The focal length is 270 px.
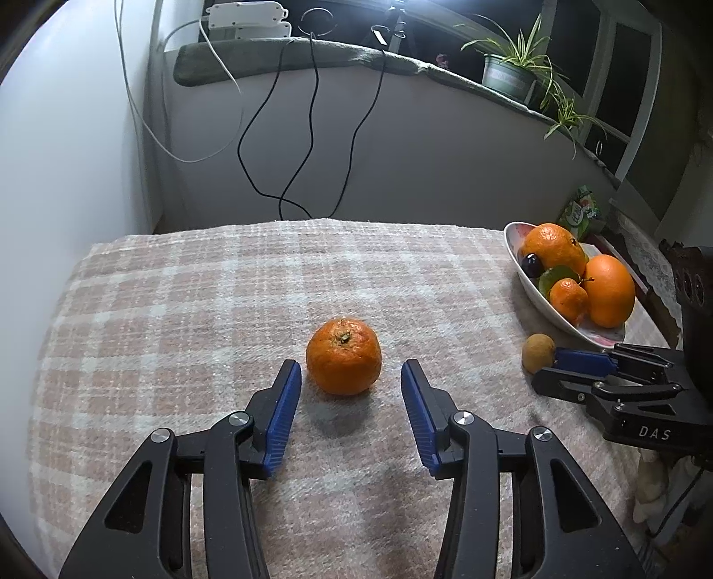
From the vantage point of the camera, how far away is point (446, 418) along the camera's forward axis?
79 millimetres

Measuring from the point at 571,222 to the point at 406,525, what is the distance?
41.59 inches

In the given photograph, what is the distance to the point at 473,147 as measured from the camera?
1.684ft

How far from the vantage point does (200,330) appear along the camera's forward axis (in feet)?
0.49

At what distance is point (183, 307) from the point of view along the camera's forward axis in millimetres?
156

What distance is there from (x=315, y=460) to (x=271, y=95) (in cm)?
47.3

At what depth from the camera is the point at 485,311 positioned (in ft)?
0.67

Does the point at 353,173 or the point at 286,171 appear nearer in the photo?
the point at 286,171

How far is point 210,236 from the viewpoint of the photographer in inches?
8.14

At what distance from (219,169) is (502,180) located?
66.8cm

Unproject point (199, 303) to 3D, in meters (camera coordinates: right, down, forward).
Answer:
(-0.100, 0.005, 0.160)

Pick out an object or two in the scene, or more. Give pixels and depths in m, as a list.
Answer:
- mandarin [344, 356]: 0.124 m
- table [200, 303]: 0.161 m

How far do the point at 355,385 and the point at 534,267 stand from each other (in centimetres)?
20.1

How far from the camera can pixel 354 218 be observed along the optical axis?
59.1 cm

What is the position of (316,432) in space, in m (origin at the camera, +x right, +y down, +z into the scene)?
(-0.017, 0.068, 0.123)

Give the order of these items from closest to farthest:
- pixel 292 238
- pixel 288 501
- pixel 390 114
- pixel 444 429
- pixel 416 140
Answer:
pixel 444 429
pixel 288 501
pixel 292 238
pixel 390 114
pixel 416 140

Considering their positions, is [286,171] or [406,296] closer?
[406,296]

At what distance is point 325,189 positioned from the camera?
510 mm
